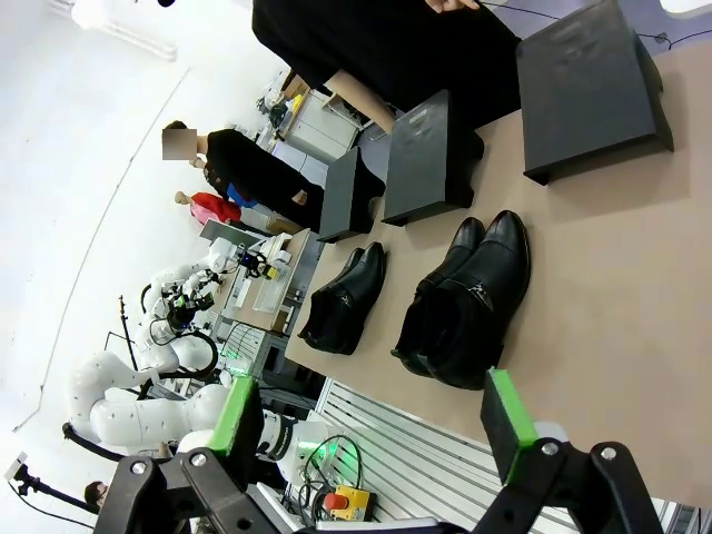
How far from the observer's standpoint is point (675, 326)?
31.3 cm

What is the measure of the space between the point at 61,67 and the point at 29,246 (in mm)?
2663

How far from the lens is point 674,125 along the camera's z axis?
0.374 m

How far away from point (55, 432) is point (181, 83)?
16.175 feet

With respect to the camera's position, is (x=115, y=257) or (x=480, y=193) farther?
(x=115, y=257)

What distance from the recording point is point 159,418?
83.2cm

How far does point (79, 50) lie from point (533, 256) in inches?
259.13

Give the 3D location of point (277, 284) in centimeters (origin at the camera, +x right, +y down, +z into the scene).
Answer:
(-43.4, 4.7, 217.9)

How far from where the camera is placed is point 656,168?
0.389 m

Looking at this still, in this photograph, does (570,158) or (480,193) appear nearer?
(570,158)

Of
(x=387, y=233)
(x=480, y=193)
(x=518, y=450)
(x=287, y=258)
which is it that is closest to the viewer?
(x=518, y=450)

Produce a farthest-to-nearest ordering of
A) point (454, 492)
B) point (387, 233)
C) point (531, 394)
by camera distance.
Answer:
point (387, 233)
point (454, 492)
point (531, 394)

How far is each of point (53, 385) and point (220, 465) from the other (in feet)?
16.924

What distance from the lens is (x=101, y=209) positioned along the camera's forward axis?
431.0cm

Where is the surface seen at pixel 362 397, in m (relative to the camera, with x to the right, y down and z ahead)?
(0.013, 0.320, 1.026)

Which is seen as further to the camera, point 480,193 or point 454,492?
point 480,193

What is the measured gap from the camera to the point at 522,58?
54.5 centimetres

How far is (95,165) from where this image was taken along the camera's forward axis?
431.5cm

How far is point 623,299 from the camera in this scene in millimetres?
383

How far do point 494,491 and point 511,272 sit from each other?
35.8 cm

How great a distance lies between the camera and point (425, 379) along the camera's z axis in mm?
633

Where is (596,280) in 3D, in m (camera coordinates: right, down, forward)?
(0.289, 0.006, 0.427)

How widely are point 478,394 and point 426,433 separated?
11.62 inches
